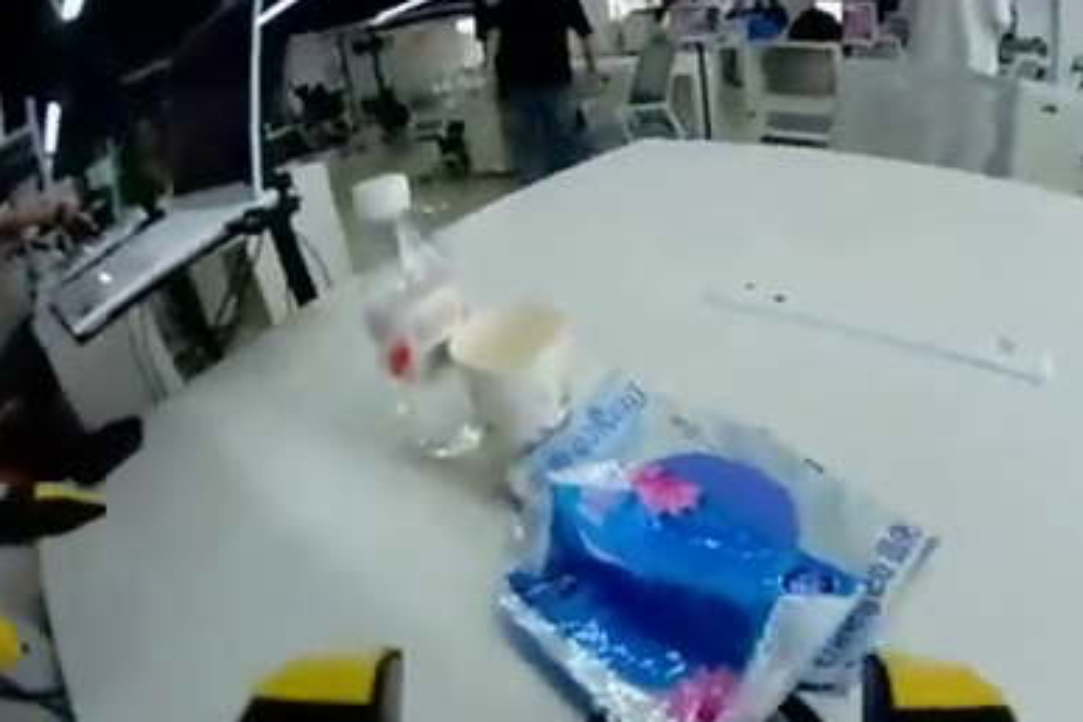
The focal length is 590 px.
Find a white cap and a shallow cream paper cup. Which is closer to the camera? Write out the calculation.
White cap: pixel (384, 197), depth ≈ 28.3 cm
Shallow cream paper cup: pixel (507, 351), depth ≈ 31.8 cm
Depths: 28.3 < 31.8
Closer to the camera: white cap
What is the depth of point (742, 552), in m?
0.247
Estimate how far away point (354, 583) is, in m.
0.292
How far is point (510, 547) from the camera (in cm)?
30.5
